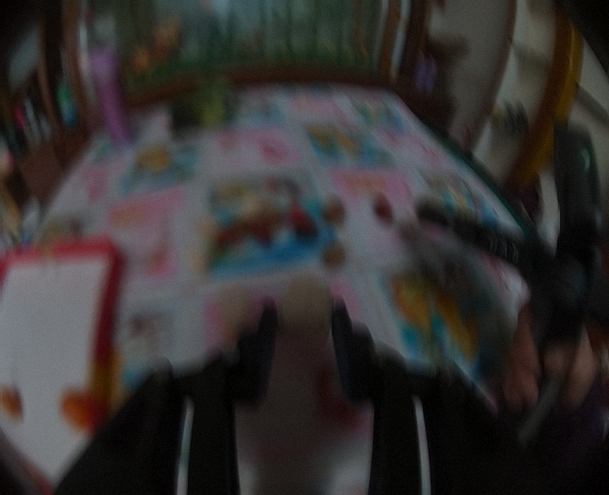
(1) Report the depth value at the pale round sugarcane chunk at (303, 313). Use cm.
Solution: 10 centimetres
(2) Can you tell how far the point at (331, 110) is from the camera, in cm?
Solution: 43 centimetres
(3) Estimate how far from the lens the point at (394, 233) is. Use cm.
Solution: 23 centimetres
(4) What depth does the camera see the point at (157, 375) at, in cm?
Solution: 6 centimetres
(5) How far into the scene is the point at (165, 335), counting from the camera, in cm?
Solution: 14 centimetres
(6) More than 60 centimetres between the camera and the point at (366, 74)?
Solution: yes
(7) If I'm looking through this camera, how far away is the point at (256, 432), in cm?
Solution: 11 centimetres
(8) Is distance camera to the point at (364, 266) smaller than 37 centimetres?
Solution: yes
